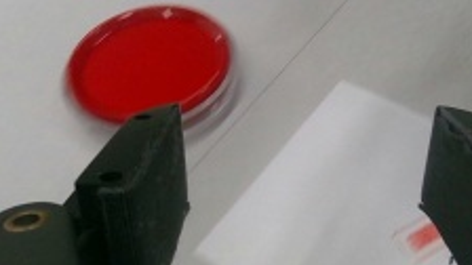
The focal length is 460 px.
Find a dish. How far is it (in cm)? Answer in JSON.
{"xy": [148, 59], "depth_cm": 21.3}
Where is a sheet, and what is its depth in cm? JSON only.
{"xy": [336, 247], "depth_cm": 16.8}
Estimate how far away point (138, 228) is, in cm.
7.8
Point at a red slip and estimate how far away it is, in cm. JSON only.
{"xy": [422, 238], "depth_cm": 16.8}
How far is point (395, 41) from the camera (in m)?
0.23
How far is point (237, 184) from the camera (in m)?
0.19
